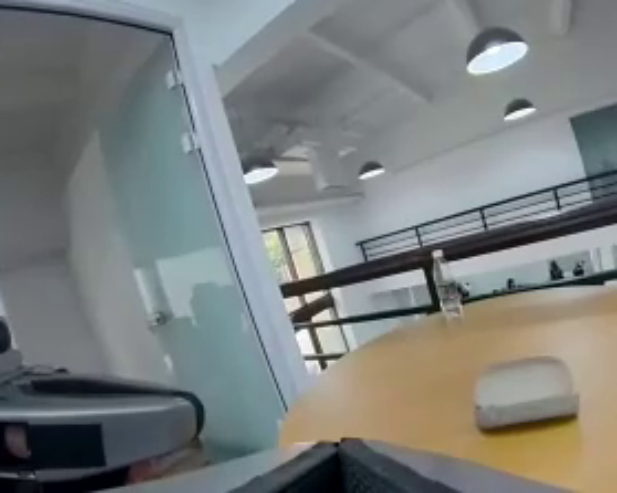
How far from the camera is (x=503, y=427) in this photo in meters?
0.429

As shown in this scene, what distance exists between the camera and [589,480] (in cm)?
26.1

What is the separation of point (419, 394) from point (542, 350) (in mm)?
293

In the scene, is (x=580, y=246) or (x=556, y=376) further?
(x=580, y=246)

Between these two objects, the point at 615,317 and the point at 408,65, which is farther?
the point at 408,65

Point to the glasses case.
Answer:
[525, 394]

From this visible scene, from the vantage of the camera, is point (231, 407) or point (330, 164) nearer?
point (231, 407)

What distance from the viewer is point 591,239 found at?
4639mm

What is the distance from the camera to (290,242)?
6.403 meters

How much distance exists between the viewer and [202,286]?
158.5 centimetres

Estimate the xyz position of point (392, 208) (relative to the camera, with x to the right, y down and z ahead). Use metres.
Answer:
(1.676, -0.770, 6.559)

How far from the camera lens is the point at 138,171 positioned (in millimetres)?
1639

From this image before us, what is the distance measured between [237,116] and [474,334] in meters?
4.688

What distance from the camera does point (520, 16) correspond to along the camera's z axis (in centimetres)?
392.9

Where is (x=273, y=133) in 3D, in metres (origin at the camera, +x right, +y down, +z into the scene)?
(-0.580, -1.806, 5.281)

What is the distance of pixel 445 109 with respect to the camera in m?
5.753

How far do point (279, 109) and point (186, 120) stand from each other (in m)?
3.867

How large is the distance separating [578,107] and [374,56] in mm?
3784
